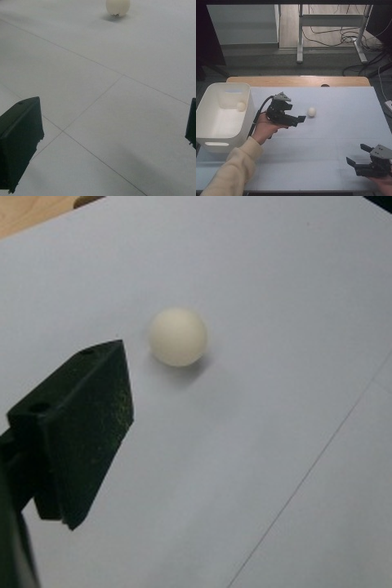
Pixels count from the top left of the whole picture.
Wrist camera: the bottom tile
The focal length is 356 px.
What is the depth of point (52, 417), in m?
0.067
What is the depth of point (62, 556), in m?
0.180
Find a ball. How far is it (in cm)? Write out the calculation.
Pixel: (176, 338)
Opposite edges: (178, 308), (178, 366)
Span in pixels = 366 - 308 = 58 px
Physical span ≈ 3.9 cm
Depth = focal length × physical span / span in pixels = 356 × 3.9 / 58 = 23.9 cm
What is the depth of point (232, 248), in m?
0.336
